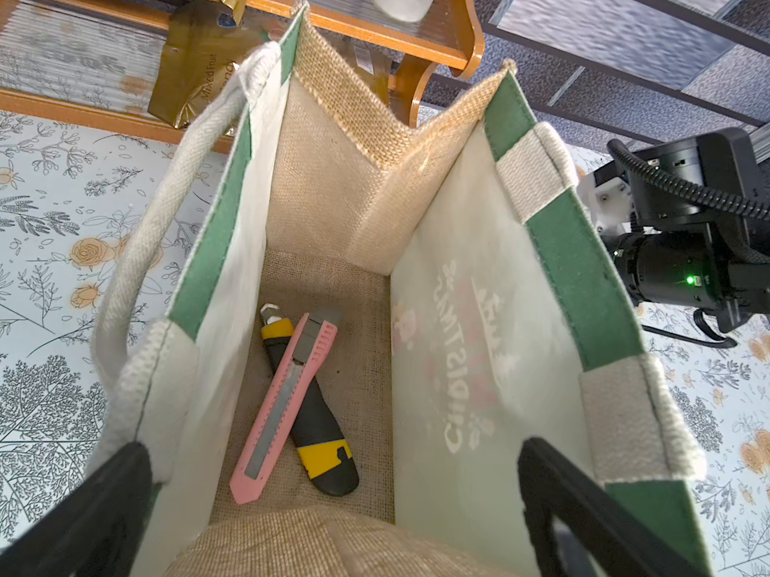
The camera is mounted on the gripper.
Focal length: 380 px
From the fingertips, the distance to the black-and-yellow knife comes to 22.3 centimetres.
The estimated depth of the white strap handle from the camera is 15.3 centimetres.
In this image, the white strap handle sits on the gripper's left.
